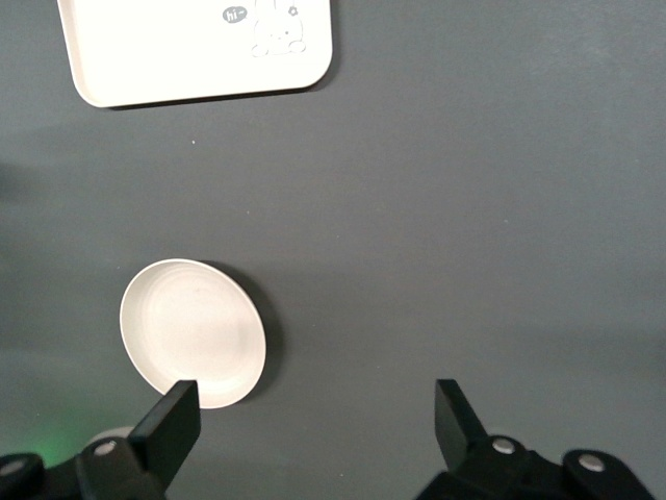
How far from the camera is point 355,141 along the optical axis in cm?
42.1

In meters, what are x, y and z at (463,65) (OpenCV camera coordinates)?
(0.122, -0.178, 0.382)

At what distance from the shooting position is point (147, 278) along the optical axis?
0.492 m

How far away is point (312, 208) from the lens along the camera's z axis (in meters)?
0.448

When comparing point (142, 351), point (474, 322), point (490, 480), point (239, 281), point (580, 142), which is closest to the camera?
point (490, 480)

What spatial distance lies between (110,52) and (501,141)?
1.436ft

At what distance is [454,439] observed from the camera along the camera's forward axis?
122mm

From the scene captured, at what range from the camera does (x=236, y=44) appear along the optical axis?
42.1 cm

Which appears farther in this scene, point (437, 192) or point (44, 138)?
point (44, 138)

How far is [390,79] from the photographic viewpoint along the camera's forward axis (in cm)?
39.9

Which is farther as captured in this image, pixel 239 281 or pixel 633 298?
pixel 239 281

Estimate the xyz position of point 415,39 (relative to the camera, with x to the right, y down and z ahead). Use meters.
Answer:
(0.077, -0.205, 0.386)

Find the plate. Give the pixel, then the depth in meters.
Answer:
(193, 333), 0.516 meters

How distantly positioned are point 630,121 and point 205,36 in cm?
42.7

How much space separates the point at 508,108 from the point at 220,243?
1.128 feet

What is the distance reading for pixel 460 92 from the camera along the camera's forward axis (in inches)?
15.30

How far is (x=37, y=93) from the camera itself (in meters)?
0.487

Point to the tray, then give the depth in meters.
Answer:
[199,47], 0.430 meters

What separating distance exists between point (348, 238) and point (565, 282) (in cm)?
23.0
